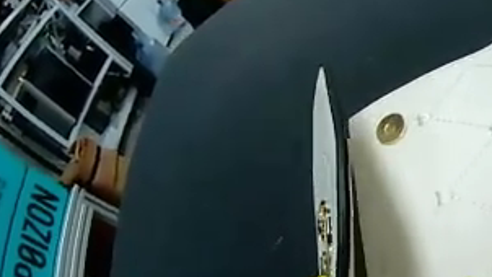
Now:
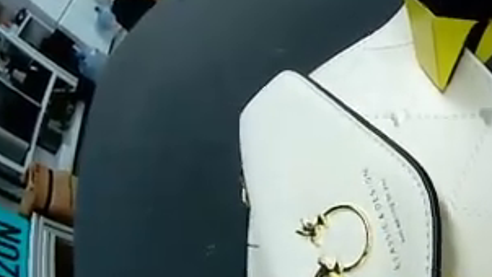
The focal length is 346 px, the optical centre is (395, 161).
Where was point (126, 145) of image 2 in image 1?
[189, 132]
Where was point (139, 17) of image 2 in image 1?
[209, 13]
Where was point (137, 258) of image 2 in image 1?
[188, 243]
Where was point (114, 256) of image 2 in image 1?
[161, 238]
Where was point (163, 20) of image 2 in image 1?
[236, 19]
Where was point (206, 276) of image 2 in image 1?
[264, 269]
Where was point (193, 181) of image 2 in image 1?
[261, 175]
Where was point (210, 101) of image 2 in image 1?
[288, 100]
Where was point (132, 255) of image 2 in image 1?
[182, 239]
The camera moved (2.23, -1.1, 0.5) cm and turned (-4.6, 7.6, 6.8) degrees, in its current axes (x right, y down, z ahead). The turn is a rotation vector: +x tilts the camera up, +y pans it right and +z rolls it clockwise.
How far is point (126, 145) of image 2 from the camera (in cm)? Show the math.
Match in image 1: (189, 132)
Lens distortion: too large to triangulate
Depth ≈ 32.4 cm
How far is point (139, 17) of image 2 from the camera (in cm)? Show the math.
Match in image 1: (209, 13)
Lens distortion: too large to triangulate
Depth ≈ 103.6 cm
